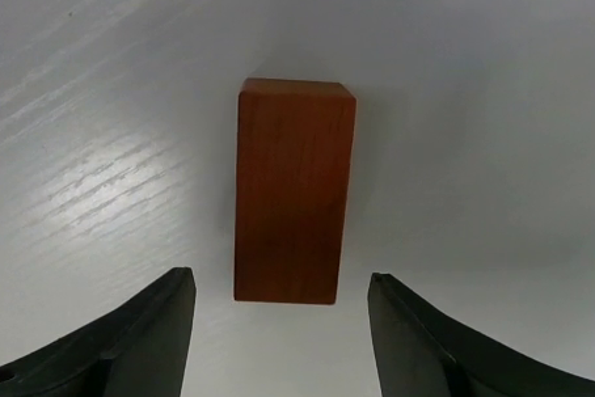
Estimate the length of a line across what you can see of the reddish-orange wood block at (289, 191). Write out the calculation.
Actual size ≈ 2.8 cm
Edges: (237, 189), (346, 194)
Size in the image = √((346 − 237)² + (194 − 189)²) = 109 px
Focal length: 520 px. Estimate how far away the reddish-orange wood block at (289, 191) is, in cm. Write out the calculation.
Depth = focal length × actual size ÷ size in the image = 520 × 2.8 ÷ 109 = 13.4 cm
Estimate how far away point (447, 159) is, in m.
0.16
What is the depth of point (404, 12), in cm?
14.6
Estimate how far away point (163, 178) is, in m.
0.16
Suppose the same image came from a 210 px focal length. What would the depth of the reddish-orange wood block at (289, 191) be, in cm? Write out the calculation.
Depth = focal length × actual size ÷ size in the image = 210 × 2.8 ÷ 109 = 5.4 cm
